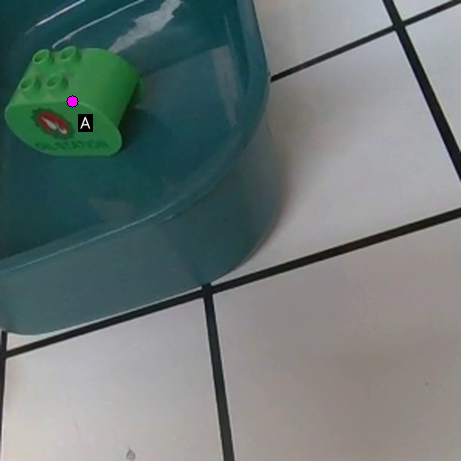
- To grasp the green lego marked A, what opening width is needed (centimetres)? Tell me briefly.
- Looks like 5.2 cm.
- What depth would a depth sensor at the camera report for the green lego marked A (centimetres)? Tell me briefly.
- 26.7 cm from the camera.
